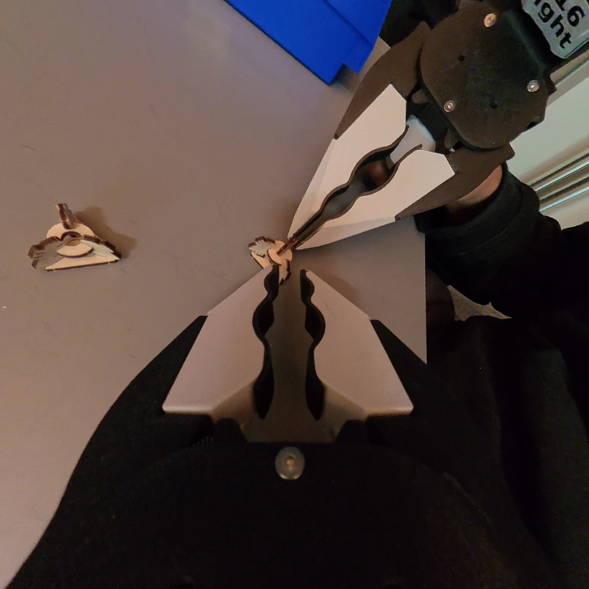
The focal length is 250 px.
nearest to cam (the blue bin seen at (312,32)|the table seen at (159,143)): The table.
